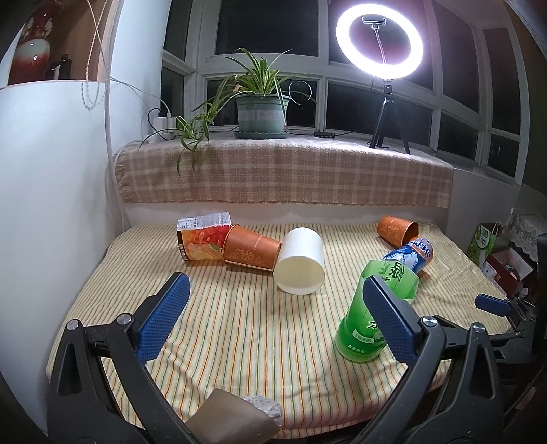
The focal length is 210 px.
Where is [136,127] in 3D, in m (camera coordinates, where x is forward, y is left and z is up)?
(0.499, 0.417, 0.276)

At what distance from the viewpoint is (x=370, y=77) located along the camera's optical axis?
955 millimetres

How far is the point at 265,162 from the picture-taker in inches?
17.07

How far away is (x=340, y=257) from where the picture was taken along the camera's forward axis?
15.51 inches

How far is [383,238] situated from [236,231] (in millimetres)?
345

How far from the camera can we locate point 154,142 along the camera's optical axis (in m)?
0.489

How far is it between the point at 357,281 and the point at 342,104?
110.4cm

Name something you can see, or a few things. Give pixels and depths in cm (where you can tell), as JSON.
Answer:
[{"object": "orange cup", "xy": [251, 251], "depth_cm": 32.6}, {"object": "potted plant", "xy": [261, 112], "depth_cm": 47.6}, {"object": "tripod", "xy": [388, 93], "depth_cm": 44.5}, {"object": "white wall panel", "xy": [51, 188]}, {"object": "fruit-print cup", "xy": [201, 239], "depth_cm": 33.0}, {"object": "plaid-covered ledge", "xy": [283, 171], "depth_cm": 44.5}]

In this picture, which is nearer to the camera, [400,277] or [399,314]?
[399,314]

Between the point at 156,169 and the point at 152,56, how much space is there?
47.0 centimetres

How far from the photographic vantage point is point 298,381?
0.176m

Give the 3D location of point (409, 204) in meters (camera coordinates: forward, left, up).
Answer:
(0.491, -0.374, 0.038)

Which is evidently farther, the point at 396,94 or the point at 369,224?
the point at 396,94

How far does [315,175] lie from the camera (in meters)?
0.451

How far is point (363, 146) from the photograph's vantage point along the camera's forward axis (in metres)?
0.497

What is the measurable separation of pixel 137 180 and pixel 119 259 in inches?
7.85

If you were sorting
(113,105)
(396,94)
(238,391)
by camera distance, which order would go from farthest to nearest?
(396,94) > (113,105) > (238,391)

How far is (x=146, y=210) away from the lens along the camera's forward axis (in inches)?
18.35
